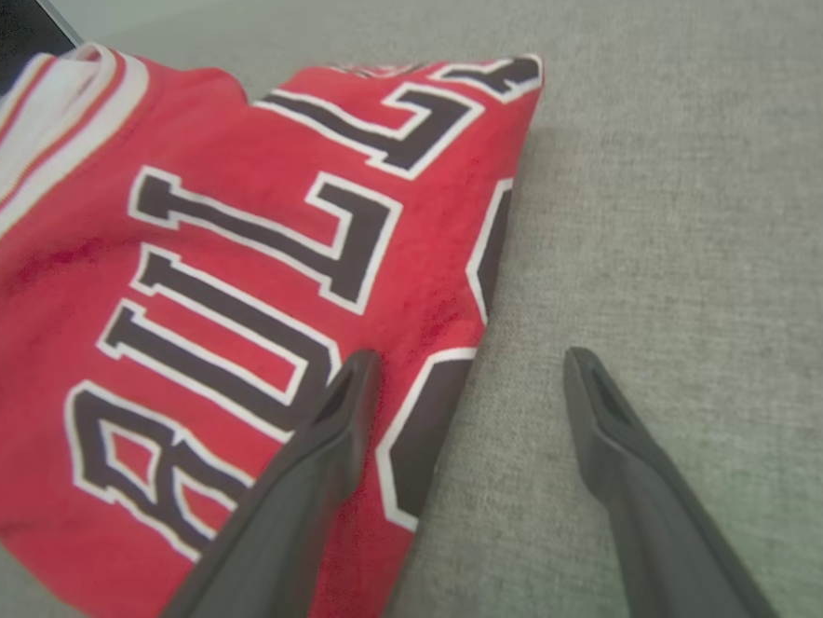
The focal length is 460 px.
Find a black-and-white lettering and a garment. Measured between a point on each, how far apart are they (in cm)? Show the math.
Black-and-white lettering: pixel (105, 416), depth ~ 10.2 cm
Garment: pixel (180, 239), depth ~ 11.0 cm
Offset in the image plane ~ 4.3 cm
Depth offset = 11.0 - 10.2 = 0.8 cm
Straight-line distance = sqrt(offset in the image plane**2 + depth offset**2) = sqrt(4.3**2 + 0.8**2) = 4.4 cm
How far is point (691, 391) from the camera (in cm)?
9.7
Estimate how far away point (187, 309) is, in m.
0.106
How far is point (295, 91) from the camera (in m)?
0.115
